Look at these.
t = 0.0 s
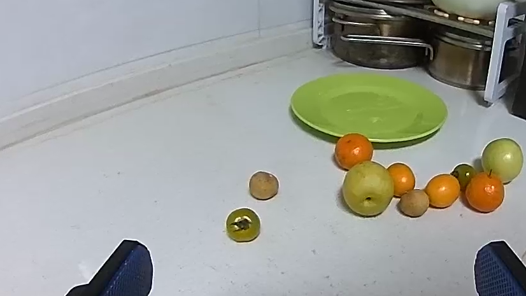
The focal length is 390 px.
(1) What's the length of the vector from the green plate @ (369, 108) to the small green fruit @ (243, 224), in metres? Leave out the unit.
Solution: 0.304
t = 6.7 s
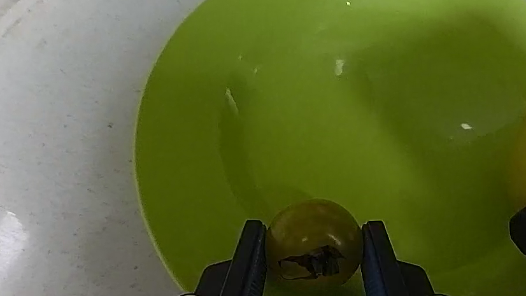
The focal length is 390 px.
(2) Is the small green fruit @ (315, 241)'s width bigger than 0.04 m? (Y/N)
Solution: N
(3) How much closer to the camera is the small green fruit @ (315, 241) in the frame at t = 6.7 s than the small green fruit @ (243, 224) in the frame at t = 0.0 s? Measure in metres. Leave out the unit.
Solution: 0.222
